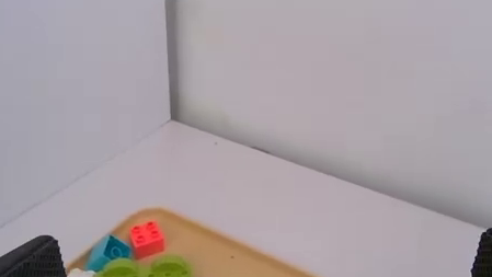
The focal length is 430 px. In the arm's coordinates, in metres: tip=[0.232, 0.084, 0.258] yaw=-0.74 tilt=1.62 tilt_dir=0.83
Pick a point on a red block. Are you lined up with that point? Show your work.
Red block: at (145, 235)
Spot straight below the gripper: below the image
Gap right in the image ≈ -0.116 m
Gap up in the image ≈ 0.308 m
Image right, in the arm's axes = (cos(yaw), sin(yaw)) = (cos(-0.74), sin(-0.74)) = (0.738, -0.674)
Image up, in the arm's axes = (-sin(yaw), cos(yaw)) = (0.674, 0.738)
Move = gap right × image right + gap up × image up = -0.116 × (0.738, -0.674) + 0.308 × (0.674, 0.738) = (0.122, 0.305) m
Target = tip + move = (0.232, 0.084) + (0.122, 0.305) = (0.354, 0.389) m
Distance to move = √(0.122² + 0.305²) = 0.328 m
Lined up (within 0.02 m)? 0.328 ≥ 0.02, so no
